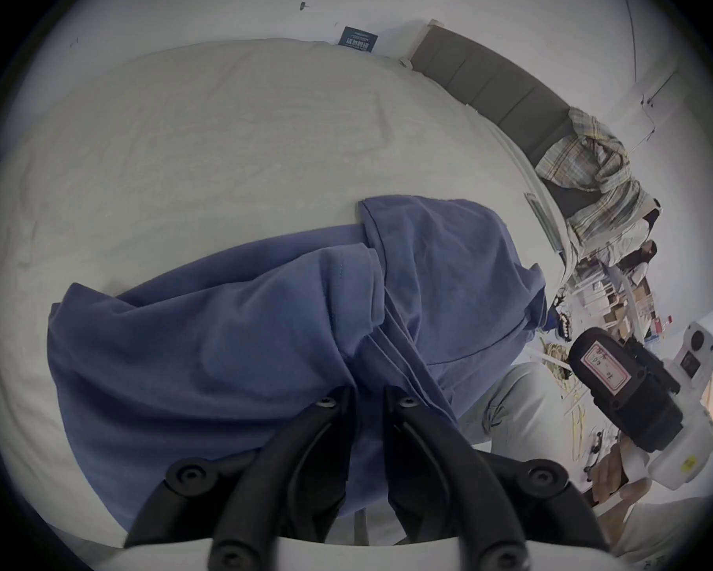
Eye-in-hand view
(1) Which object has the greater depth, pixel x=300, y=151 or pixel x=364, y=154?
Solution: pixel x=364, y=154
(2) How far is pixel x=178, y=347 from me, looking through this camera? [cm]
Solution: 9.7 cm
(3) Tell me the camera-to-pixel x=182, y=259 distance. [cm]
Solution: 12.1 cm
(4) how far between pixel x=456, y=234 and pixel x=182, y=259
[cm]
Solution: 21.6 cm
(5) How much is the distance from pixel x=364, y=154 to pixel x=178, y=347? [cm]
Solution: 25.3 cm
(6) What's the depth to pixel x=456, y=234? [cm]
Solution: 18.4 cm
